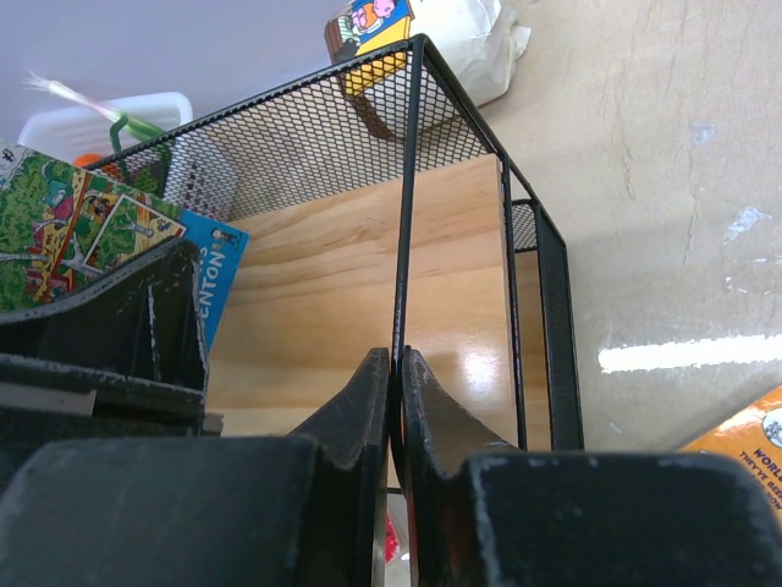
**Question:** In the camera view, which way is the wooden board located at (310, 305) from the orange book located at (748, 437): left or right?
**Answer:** left

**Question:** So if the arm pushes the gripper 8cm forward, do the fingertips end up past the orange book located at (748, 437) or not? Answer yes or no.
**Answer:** yes

